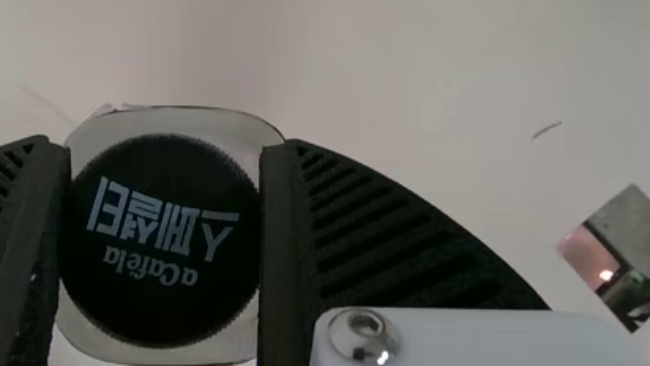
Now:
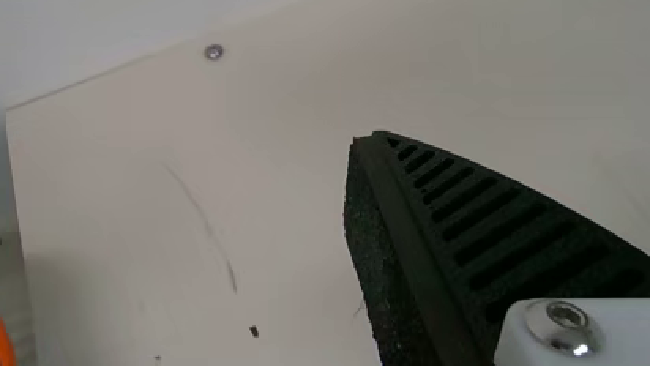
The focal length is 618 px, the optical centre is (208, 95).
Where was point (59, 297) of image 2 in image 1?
out of view
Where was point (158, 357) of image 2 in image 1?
hidden
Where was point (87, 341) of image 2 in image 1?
out of view
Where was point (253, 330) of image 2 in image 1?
hidden
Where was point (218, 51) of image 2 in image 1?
out of view
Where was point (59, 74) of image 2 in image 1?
out of view
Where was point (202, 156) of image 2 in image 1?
[61, 72]
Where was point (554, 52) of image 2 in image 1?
out of view
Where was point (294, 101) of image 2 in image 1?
out of view
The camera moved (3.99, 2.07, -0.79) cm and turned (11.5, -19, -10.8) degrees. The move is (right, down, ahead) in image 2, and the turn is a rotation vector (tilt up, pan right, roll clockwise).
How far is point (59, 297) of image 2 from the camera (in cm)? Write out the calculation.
Match in image 1: out of view, so can't triangulate
Depth by eye ≈ 38.5 cm
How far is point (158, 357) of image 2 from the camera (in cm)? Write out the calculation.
Match in image 1: hidden, so can't triangulate
Depth by eye ≈ 35.3 cm
